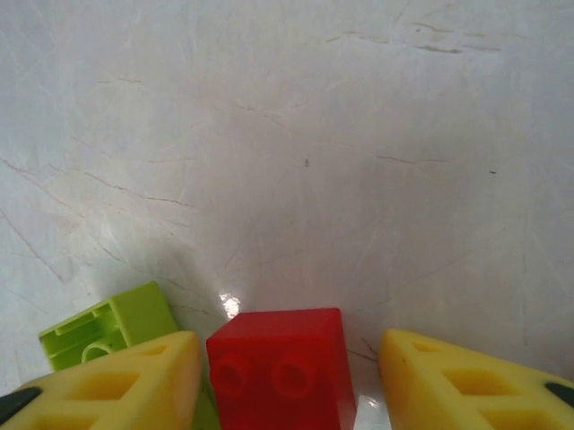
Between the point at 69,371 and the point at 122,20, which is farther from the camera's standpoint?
the point at 122,20

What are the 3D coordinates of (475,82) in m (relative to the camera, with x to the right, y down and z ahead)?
(0.045, -0.031, 0.081)

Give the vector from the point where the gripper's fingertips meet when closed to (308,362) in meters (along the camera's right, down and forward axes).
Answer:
(0.004, -0.003, -0.015)

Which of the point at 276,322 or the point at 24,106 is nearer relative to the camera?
the point at 276,322

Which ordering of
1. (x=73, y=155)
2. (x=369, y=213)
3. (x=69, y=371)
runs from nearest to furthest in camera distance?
(x=69, y=371) → (x=369, y=213) → (x=73, y=155)

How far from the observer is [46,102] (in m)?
0.12

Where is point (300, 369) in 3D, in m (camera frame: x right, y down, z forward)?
(0.004, 0.034, 0.078)

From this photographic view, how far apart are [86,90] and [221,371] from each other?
0.10 meters

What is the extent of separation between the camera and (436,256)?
87 mm

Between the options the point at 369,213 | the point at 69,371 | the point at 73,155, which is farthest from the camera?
the point at 73,155

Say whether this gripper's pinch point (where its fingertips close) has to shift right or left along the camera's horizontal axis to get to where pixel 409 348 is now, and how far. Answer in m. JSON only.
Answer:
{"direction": "right", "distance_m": 0.026}

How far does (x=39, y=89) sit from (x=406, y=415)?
0.15m

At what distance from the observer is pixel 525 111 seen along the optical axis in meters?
0.08

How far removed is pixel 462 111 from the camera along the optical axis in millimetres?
82

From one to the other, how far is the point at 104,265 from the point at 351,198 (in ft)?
0.29

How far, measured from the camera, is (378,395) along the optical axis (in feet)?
0.31

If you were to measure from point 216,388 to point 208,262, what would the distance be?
0.122 ft

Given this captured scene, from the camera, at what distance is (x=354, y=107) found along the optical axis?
9.0 cm

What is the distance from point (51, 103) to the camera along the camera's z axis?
0.404 ft

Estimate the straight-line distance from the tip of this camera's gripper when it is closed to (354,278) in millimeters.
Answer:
26

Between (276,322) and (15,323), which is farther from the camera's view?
(15,323)

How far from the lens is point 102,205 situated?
120 mm

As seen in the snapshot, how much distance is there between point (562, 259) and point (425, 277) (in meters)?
0.03

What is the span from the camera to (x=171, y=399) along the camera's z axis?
0.07m

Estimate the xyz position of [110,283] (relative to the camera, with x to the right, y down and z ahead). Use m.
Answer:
(-0.060, 0.023, 0.122)

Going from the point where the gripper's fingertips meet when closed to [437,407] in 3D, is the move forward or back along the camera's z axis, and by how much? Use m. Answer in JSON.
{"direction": "back", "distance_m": 0.033}

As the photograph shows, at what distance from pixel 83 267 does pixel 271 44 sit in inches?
3.89
